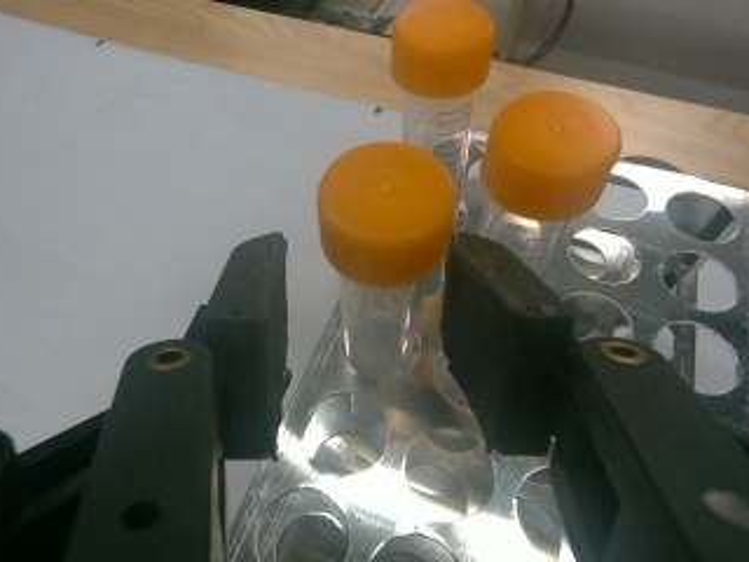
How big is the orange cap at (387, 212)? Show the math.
True size ≈ 2.2 cm
Edges: (387, 144), (387, 286)
Size in the image = 286 - 144 = 142 px
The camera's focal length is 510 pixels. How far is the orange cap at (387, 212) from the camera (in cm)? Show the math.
Depth = focal length × true size / size in the image = 510 × 2.2 / 142 = 7.9 cm
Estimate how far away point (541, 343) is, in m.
0.073
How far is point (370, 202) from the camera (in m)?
0.074
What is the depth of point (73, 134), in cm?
28.7
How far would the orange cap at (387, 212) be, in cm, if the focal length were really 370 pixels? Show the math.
Depth = focal length × true size / size in the image = 370 × 2.2 / 142 = 5.7 cm
